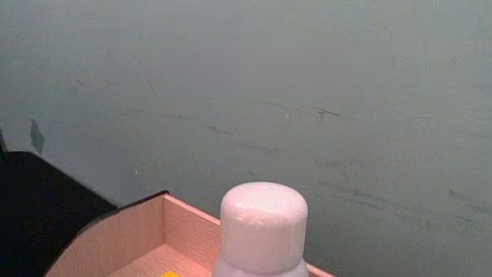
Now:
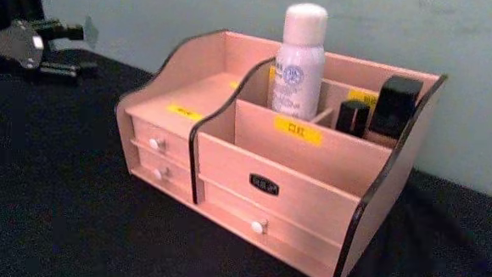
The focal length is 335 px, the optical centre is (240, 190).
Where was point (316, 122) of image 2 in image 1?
out of view
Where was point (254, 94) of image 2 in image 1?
out of view
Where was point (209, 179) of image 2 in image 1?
out of view
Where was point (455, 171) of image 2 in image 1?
out of view
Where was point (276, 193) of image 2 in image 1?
out of view
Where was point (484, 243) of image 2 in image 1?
out of view
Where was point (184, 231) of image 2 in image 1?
out of view
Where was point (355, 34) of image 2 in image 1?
[351, 211]
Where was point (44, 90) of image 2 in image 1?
out of view
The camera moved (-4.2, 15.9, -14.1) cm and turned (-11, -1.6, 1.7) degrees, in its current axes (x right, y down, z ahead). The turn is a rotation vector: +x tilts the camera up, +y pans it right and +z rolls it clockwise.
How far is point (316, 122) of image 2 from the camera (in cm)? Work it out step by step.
Same point in image 1: out of view, so can't triangulate
Depth ≈ 31.8 cm
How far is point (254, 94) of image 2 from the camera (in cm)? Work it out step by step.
Same point in image 1: out of view, so can't triangulate
Depth ≈ 36.2 cm
